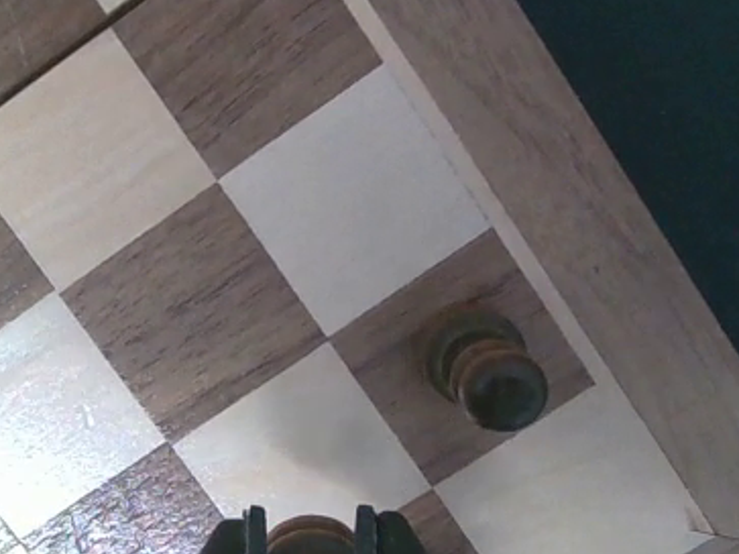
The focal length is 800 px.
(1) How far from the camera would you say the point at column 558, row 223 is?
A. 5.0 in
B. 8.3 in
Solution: A
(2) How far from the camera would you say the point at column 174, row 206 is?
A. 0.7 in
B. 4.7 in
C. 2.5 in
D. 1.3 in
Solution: B
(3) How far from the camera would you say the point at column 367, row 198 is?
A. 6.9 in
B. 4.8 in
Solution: B
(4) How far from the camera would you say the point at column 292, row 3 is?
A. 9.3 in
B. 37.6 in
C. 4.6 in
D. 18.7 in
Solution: C
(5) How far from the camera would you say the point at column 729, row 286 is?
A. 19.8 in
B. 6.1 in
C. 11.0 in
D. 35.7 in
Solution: B
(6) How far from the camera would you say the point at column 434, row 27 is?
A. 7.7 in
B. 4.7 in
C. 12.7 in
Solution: B
